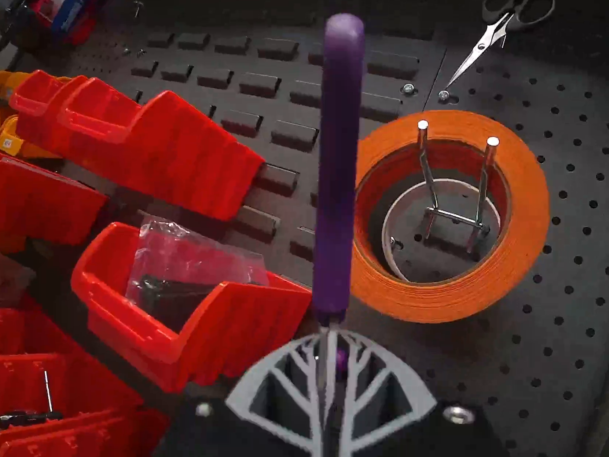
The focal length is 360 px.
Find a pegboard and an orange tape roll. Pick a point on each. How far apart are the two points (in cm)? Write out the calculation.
Pegboard: pixel (229, 36), depth ≈ 44.3 cm
Orange tape roll: pixel (389, 160), depth ≈ 19.9 cm
Offset in the image plane ≈ 27.7 cm
Depth offset = 44.3 - 19.9 = 24.4 cm
Straight-line distance = √(offset in the image plane² + depth offset²) = √(27.7² + 24.4²) = 36.9 cm
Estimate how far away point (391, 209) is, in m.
0.253
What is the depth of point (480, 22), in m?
0.338
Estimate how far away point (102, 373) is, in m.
0.337
